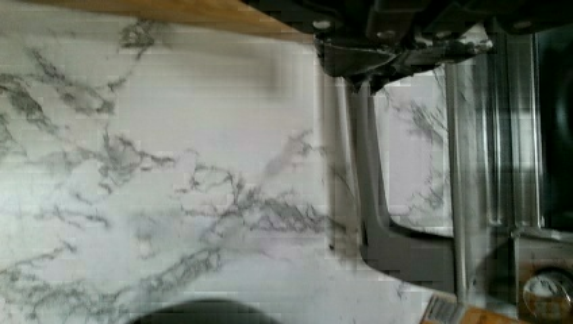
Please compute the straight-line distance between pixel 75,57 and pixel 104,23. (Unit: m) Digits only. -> 0.021
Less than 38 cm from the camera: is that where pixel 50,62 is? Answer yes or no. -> Yes
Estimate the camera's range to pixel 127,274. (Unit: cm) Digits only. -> 20.1
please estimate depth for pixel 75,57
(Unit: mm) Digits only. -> 187
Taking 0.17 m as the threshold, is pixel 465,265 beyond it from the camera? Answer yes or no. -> Yes
